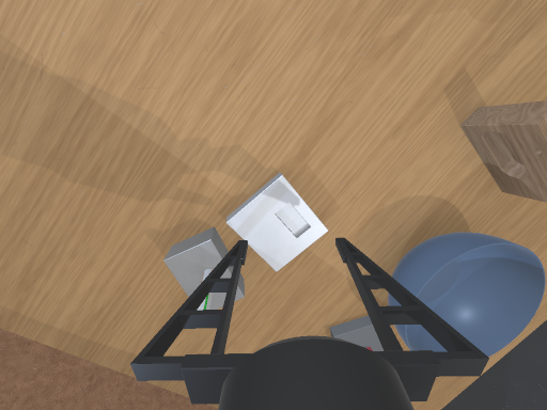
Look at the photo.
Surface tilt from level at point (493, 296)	67 deg
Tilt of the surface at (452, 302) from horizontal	44 deg
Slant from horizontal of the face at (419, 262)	81 deg
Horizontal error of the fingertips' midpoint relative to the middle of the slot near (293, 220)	0.01 metres
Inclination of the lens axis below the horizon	71 deg
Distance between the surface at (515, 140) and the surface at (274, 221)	0.22 metres
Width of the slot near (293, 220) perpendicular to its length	0.02 metres
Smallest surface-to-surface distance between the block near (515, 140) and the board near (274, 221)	0.17 metres
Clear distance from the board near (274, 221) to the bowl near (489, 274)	0.09 metres
